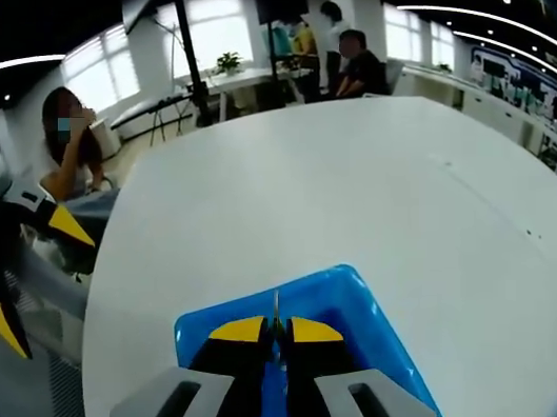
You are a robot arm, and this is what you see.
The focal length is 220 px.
**How far away does the surface at x=335, y=107 sit from the point where this was shot in cm? A rough figure will do.**
61

**So how far is the surface at x=426, y=201 from the surface at x=178, y=391 in cm? A rough figure will do.**
32

**distance from the surface at x=335, y=107 to the surface at x=359, y=150 in cm? A rough figure will do.**
30

